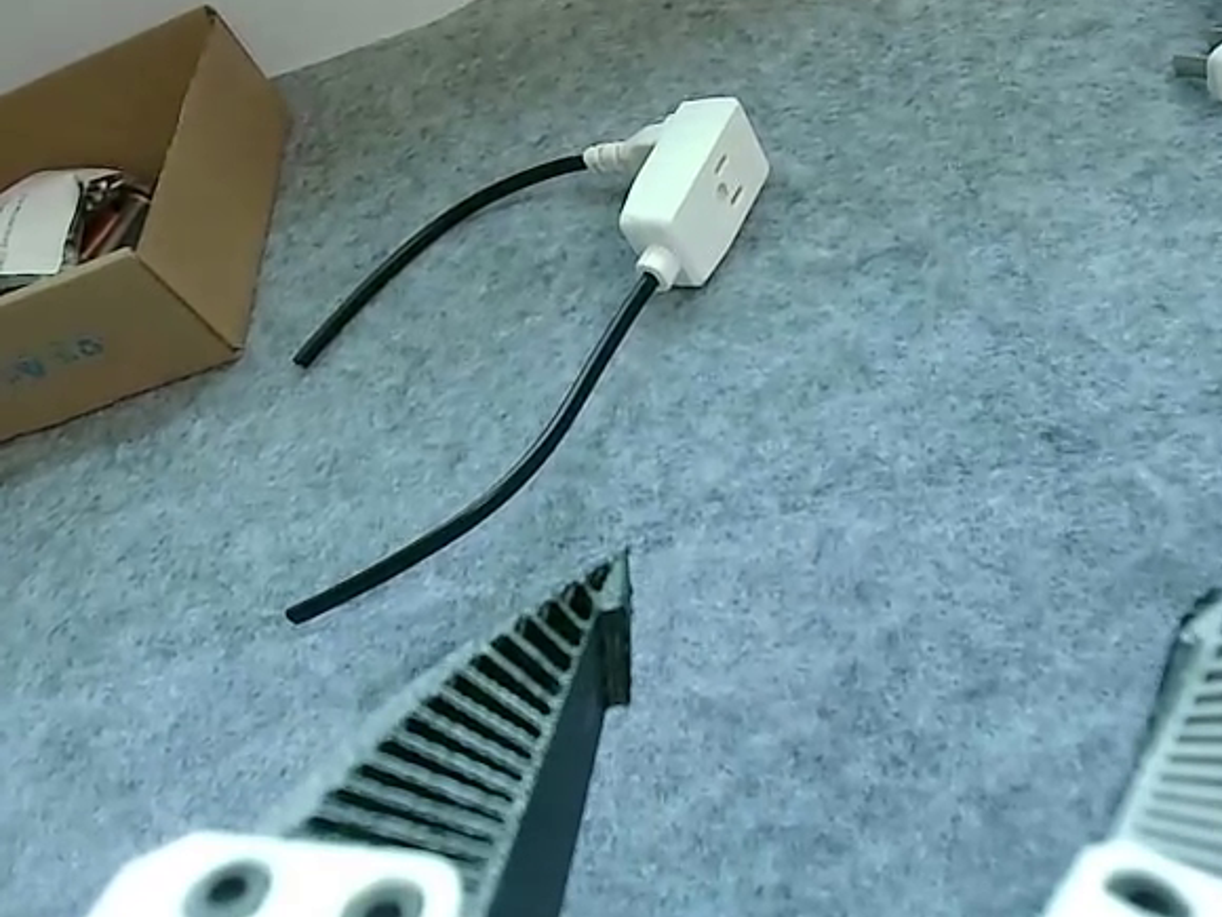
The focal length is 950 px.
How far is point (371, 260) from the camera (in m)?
0.393
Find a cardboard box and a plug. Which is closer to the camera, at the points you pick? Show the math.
Cardboard box: at (180, 310), depth ≈ 36.0 cm
Plug: at (704, 173), depth ≈ 30.2 cm
Compare the depths: 30.2 < 36.0
Closer to the camera: plug
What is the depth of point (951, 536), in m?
0.227
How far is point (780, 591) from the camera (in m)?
0.234
